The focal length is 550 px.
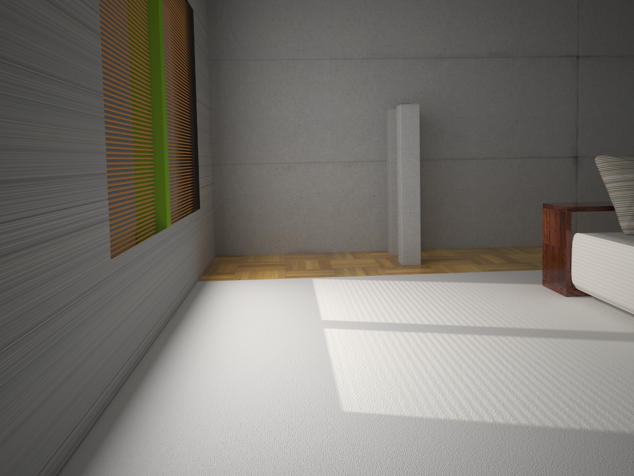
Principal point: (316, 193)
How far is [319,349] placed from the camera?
3260 millimetres

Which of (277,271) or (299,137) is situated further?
(299,137)

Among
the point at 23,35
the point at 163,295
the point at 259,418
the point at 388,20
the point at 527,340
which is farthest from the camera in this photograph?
the point at 388,20

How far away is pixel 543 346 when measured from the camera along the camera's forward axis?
3.24 meters

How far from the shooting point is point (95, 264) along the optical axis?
2.43m

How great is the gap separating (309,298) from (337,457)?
2394 mm

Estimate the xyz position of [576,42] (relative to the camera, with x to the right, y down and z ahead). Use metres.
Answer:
(3.15, -1.84, 6.65)

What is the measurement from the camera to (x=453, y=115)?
662 centimetres

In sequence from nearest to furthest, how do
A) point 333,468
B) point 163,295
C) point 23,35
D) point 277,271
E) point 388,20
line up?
point 23,35, point 333,468, point 163,295, point 277,271, point 388,20

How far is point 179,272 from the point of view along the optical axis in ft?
14.1

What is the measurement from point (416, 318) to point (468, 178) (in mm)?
3230

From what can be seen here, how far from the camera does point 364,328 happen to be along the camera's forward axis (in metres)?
3.66

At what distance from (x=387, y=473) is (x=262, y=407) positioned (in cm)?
75

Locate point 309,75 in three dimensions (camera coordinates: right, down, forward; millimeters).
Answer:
(-84, -1408, 6489)

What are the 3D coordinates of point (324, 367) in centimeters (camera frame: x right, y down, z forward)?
(4, 94, 298)

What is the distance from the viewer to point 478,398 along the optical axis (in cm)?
256

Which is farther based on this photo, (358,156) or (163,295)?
(358,156)

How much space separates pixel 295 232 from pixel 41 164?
15.6 feet

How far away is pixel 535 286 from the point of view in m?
4.70

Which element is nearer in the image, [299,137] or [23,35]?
[23,35]

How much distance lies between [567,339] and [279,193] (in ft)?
12.7

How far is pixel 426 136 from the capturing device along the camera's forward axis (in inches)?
260

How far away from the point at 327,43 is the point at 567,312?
4021 millimetres
